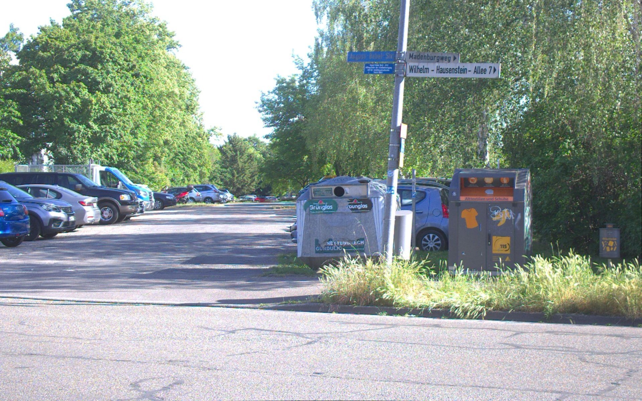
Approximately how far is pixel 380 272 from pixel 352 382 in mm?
6382

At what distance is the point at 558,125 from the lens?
22.8m

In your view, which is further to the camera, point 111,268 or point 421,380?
point 111,268

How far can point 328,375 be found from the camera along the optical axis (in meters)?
9.55

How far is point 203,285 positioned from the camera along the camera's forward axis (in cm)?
1846

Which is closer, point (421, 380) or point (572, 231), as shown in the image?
point (421, 380)

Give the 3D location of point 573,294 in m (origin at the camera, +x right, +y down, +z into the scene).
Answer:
(3.25, 1.25, 14.63)

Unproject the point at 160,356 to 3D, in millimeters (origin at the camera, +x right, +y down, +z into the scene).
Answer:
(-1465, 1473, 10583)

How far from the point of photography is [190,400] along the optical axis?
8.31 m

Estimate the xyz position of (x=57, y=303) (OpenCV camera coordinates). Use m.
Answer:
(-3.80, 1.54, 16.64)

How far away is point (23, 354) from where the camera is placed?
35.1 ft

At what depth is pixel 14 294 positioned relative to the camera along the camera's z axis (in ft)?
58.5

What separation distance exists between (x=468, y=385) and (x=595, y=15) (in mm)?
11081

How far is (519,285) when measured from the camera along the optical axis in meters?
17.7

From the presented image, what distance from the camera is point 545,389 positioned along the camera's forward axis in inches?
355

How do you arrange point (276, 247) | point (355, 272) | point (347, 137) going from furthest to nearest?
point (347, 137) > point (276, 247) > point (355, 272)

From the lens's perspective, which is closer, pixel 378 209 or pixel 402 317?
pixel 402 317

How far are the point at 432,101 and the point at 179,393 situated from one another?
18001mm

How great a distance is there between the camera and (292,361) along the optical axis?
10437 mm

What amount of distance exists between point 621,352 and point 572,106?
38.7ft

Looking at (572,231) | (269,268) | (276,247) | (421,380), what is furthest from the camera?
(276,247)

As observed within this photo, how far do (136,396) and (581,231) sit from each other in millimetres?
16055

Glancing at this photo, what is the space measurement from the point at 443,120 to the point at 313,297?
10.4 metres
